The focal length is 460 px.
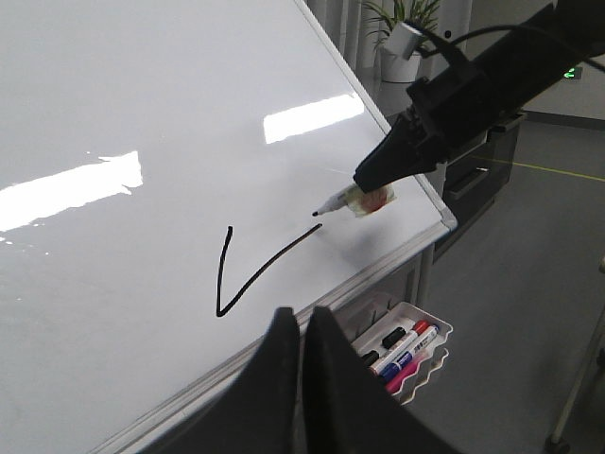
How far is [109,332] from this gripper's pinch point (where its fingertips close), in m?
0.254

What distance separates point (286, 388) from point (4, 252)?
1.000 feet

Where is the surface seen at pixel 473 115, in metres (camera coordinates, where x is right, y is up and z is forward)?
(0.140, 0.076, 0.387)

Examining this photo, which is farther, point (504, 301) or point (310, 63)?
point (504, 301)

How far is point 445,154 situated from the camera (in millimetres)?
405

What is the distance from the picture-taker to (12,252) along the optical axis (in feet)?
1.032

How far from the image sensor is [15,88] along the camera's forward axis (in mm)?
368

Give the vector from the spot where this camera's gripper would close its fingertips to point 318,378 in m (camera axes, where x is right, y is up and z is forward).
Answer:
(0.003, 0.002, -0.032)

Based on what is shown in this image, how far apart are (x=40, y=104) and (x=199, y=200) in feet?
0.478

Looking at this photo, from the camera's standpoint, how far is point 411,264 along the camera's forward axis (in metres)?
0.694

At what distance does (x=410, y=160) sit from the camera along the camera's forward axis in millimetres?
420

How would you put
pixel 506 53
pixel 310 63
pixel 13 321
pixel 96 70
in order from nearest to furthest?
pixel 13 321
pixel 506 53
pixel 96 70
pixel 310 63

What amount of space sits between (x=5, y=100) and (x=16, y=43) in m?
0.061

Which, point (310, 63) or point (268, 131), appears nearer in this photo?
point (268, 131)

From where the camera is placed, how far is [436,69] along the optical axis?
0.590 m

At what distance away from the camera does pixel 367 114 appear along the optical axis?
0.656 meters

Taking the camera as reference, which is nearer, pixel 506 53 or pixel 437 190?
pixel 506 53

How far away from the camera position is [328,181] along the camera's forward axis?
537mm

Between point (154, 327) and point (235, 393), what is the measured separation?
0.960 ft

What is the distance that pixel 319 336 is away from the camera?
0.095m

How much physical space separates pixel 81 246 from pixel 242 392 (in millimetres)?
306

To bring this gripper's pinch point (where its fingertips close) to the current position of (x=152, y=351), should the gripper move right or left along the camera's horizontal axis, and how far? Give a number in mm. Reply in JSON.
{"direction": "left", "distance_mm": 107}

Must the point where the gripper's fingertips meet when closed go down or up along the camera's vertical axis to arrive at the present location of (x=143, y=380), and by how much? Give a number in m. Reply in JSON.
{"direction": "down", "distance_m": 0.086}

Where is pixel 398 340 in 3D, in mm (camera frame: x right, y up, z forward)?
(133, -185, 653)

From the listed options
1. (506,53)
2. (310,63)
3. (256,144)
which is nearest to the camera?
(506,53)

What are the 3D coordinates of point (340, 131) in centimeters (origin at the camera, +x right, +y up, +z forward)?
(4.9, 9.8, 60.0)

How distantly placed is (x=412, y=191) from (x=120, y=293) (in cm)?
41.3
